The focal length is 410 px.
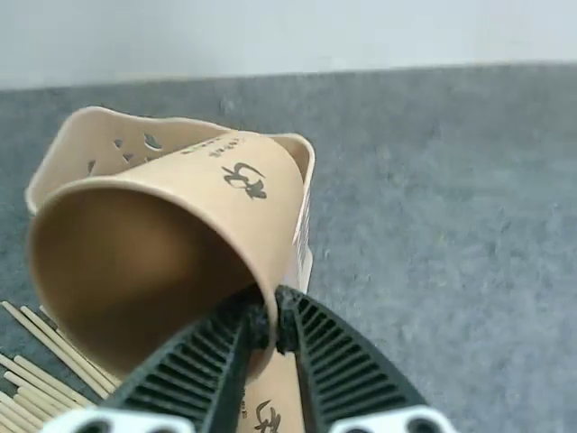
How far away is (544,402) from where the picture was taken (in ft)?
0.99

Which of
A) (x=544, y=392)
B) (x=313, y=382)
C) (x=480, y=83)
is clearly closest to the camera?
(x=313, y=382)

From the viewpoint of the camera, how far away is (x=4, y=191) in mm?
403

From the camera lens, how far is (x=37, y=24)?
395mm

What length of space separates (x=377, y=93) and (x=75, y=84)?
34.2 cm

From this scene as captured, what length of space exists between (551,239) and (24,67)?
55.7 cm

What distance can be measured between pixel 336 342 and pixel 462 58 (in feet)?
1.47

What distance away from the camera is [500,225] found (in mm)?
370

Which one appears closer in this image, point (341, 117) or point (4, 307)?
point (4, 307)

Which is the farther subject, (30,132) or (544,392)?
(30,132)

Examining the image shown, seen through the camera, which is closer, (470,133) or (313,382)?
(313,382)

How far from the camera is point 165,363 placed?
9.0cm

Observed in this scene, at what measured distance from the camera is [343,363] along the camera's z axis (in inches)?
3.64

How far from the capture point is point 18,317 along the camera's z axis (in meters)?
0.34

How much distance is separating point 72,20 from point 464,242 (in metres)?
0.43

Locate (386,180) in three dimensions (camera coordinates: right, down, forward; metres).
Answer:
(0.085, -0.035, 0.397)

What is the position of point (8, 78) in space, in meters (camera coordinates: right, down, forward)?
(-0.325, -0.154, 0.452)

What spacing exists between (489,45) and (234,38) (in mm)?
273

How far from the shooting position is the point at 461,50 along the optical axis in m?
0.45

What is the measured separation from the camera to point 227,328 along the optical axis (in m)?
0.11

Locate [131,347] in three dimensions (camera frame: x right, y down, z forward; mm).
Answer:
(-60, 46, 145)

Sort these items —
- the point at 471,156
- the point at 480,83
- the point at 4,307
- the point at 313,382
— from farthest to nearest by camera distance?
1. the point at 480,83
2. the point at 471,156
3. the point at 4,307
4. the point at 313,382

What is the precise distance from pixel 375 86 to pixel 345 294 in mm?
242
